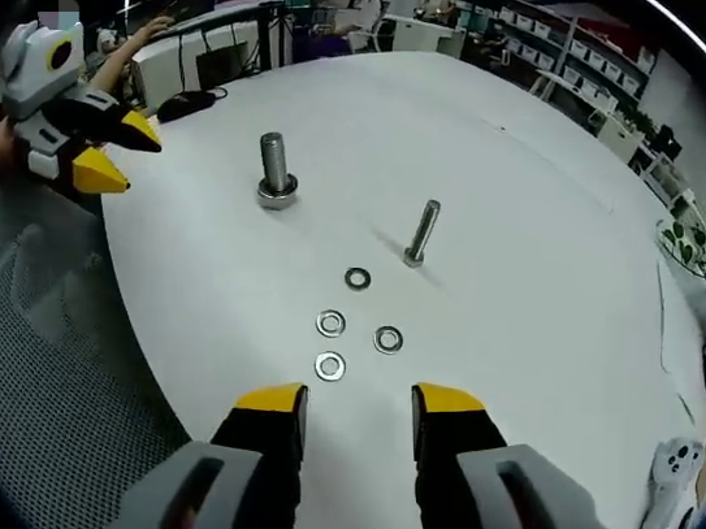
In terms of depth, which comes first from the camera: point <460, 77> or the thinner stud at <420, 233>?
Looks like the thinner stud at <420, 233>.
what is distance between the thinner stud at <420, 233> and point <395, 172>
It's about 12.2 centimeters.
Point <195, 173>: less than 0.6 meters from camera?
yes
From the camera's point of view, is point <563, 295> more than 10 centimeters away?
yes
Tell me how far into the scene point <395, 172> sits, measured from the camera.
Approximately 28.3 centimeters.
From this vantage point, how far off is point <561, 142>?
Estimated at 44.7 centimeters.
